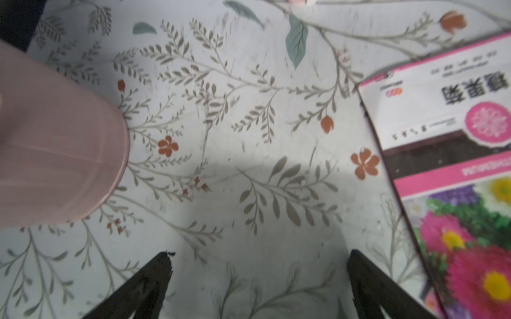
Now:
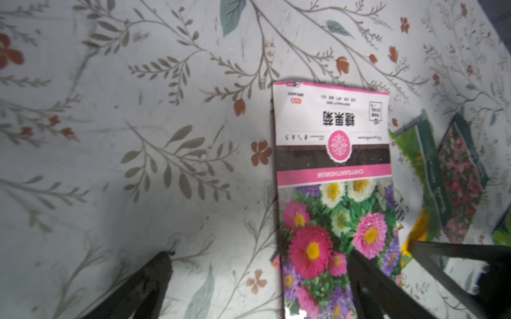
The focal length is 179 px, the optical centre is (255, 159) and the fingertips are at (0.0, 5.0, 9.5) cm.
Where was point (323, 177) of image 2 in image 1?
[475, 173]
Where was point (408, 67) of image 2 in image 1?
out of view
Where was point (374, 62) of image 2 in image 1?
out of view
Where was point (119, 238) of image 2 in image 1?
[249, 268]
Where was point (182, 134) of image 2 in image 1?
[279, 166]
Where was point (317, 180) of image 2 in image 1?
[465, 179]
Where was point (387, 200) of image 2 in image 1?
out of view
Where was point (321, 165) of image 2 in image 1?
[464, 158]
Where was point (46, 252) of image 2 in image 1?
[206, 280]
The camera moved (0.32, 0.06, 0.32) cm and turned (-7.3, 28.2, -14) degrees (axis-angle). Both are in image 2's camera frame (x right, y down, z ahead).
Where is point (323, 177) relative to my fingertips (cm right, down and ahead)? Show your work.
Same point in image 1: (475, 173)
Lens distortion: small
Without the rotation = (475, 173) rotated by (7.3, -28.2, 14) degrees = (325, 176)
Parallax in x = 325 − 323 = 2 px, too small to triangulate
Depth by eye ≈ 13.6 cm
Right of the camera = (x − centre x) × depth ÷ focal length = (323 − 255) × 13.6 ÷ 179 = 5.2 cm
Down from the camera = (y − centre y) × depth ÷ focal length = (177 − 159) × 13.6 ÷ 179 = 1.4 cm
From the fingertips = (right, down, depth) − fingertips = (5.2, 1.4, 13.6) − (0.0, 5.0, 9.5) = (5.2, -3.6, 4.1) cm
Would the fingertips close on that exact spot? no
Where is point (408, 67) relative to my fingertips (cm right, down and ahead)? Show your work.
Same point in image 1: out of view, so can't triangulate
Depth by eye ≈ 18.9 cm
Right of the camera ≈ 16.2 cm
Down from the camera ≈ -9.1 cm
From the fingertips = (right, down, depth) − fingertips = (16.2, -9.1, 18.9) − (0.0, 5.0, 9.5) = (16.2, -14.1, 9.4) cm
Would the fingertips close on that exact spot? no
